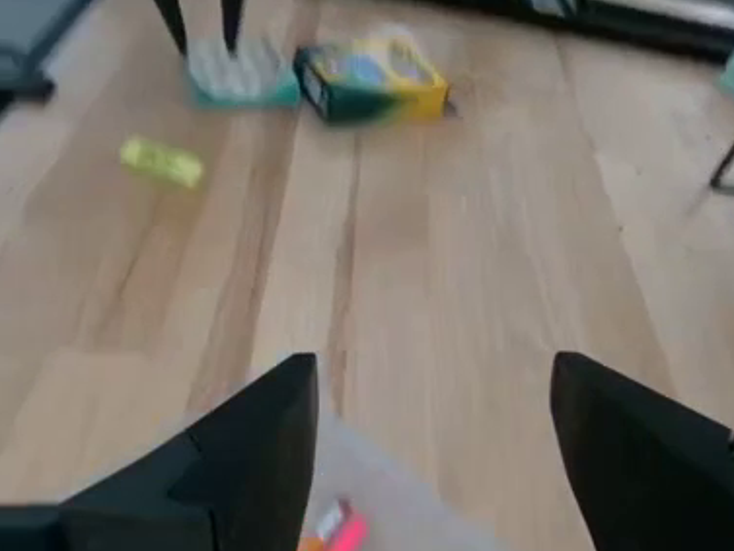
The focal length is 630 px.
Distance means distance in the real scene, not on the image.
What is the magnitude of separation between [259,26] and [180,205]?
0.785 ft

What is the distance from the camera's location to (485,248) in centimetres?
39.8

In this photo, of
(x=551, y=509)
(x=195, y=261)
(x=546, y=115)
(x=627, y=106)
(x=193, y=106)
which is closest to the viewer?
(x=551, y=509)

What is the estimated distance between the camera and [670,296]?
1.307 feet

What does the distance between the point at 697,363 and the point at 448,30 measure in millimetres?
388

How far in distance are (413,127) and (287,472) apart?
419mm

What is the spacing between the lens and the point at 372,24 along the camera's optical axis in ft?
1.89

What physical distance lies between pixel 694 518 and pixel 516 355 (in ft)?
0.92

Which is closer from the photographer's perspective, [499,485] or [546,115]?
[499,485]

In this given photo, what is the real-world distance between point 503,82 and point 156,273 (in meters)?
0.36

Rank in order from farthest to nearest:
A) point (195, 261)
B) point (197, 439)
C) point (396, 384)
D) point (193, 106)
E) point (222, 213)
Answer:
point (193, 106)
point (222, 213)
point (195, 261)
point (396, 384)
point (197, 439)

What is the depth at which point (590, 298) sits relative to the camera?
385 millimetres

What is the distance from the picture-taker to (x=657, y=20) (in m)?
0.67

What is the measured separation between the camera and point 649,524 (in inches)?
2.96

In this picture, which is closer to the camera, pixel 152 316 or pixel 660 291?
pixel 152 316

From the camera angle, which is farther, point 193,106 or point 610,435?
point 193,106

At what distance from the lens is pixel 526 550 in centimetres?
27.1

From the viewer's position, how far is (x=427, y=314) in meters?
0.35

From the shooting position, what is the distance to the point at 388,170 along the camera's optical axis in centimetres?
43.4

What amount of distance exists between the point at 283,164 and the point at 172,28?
0.12 meters

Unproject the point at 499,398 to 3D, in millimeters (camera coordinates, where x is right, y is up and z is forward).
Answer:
(68, -63, 322)

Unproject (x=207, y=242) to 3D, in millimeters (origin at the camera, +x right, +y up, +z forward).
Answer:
(-91, 19, 359)

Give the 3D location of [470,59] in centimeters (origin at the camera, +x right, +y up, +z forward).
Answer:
(9.4, 19.7, 56.8)
